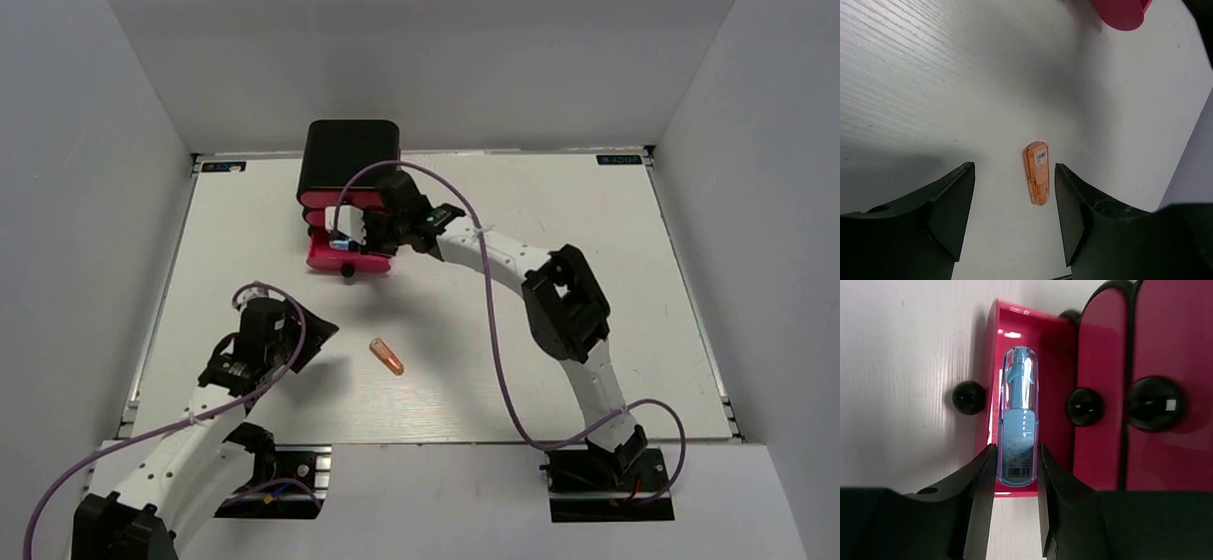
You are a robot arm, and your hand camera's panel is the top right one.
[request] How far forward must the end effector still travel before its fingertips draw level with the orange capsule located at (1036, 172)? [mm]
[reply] 54 millimetres forward.
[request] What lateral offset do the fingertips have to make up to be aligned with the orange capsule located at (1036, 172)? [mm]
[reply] Something like 21 millimetres right.
